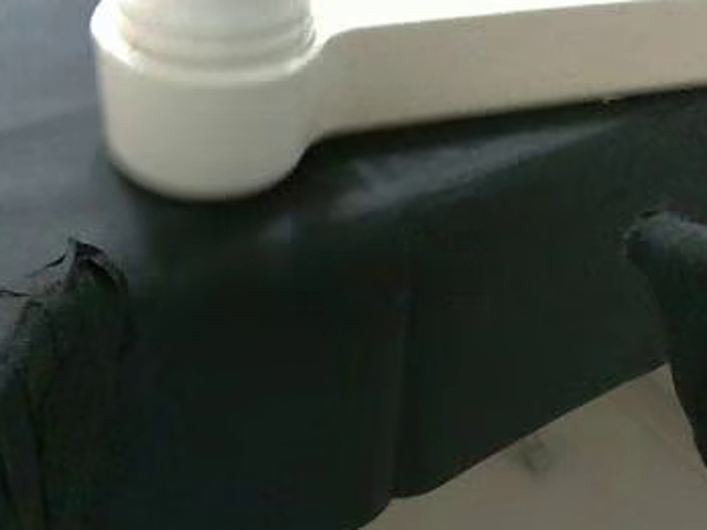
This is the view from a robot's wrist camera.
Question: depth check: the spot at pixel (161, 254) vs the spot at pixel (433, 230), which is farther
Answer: spot at pixel (433, 230)

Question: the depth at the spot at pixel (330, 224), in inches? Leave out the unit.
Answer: 7.6

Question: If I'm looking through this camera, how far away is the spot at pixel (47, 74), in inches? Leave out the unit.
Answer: 8.7

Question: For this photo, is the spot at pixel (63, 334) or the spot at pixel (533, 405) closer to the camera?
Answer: spot at pixel (63, 334)

